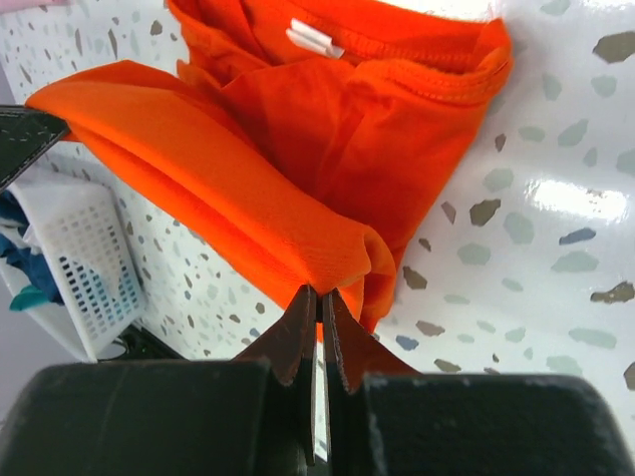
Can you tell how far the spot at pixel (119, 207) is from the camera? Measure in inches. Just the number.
20.4

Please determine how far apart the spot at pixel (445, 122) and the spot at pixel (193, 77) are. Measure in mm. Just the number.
199

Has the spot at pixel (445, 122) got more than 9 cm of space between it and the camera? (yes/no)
Yes

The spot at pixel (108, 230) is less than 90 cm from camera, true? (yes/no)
Yes

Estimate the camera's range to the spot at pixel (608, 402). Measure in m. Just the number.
0.211

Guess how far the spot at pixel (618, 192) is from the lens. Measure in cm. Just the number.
17.3

